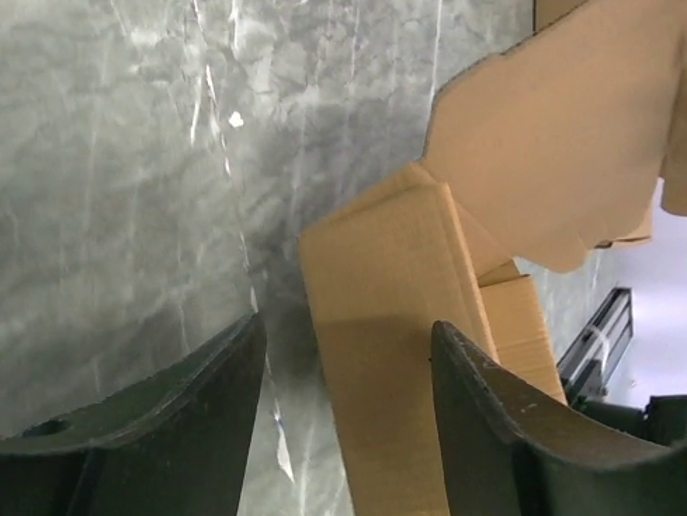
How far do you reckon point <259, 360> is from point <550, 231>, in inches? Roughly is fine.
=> ~8 in
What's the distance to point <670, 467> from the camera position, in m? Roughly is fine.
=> ~0.04 m
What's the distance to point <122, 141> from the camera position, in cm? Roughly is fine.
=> ~18 cm
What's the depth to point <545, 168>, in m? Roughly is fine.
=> ~0.21 m
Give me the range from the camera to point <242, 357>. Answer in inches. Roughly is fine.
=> ~5 in
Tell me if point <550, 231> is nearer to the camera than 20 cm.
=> no
